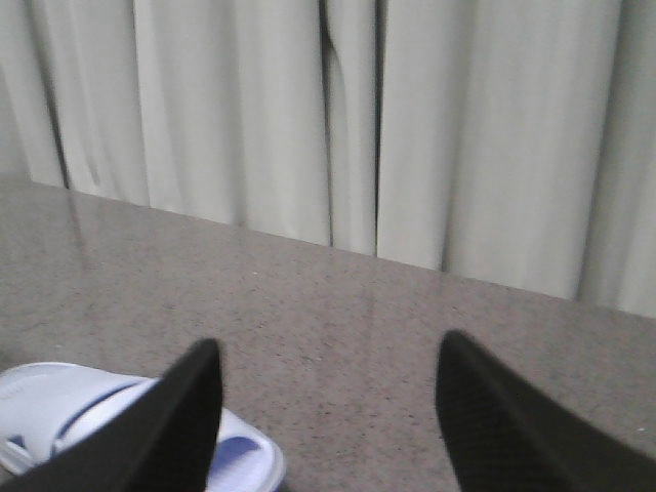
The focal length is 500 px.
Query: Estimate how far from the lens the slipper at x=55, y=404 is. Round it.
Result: 33 cm.
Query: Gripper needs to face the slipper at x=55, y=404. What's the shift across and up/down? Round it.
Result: 18 cm to the left / 15 cm down.
